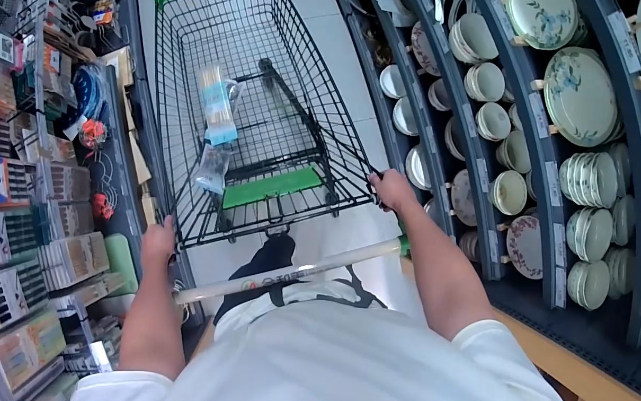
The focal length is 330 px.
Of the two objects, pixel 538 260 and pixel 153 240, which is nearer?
pixel 153 240

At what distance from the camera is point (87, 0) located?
45.78 inches

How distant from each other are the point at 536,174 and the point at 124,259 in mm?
1302

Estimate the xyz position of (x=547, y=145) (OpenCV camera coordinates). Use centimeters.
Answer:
(54.7, -13.4, 63.5)

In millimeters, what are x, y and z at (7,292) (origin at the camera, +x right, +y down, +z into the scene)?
(-622, 184, 411)

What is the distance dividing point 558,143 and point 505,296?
0.468 m

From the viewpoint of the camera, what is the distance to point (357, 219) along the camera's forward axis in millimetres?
1557

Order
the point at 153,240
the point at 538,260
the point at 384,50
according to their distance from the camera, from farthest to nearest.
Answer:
the point at 384,50 → the point at 538,260 → the point at 153,240

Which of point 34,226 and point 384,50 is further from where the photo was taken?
point 384,50

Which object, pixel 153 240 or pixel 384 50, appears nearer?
pixel 153 240

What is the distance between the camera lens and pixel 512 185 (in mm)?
887

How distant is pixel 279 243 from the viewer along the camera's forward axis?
4.227 feet

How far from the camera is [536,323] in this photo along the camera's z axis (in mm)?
663

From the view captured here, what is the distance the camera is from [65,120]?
3.266 ft

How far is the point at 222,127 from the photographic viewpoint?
40.33 inches

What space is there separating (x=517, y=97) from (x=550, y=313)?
1.809ft

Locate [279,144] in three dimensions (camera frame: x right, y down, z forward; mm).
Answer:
(-139, -195, 1120)

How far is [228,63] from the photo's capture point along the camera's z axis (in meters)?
1.030

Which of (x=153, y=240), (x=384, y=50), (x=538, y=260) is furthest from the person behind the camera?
(x=384, y=50)

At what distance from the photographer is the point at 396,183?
0.649 metres

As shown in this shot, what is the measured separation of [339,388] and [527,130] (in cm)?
69.7

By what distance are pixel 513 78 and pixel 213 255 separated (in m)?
1.363

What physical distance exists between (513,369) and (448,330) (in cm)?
10.9
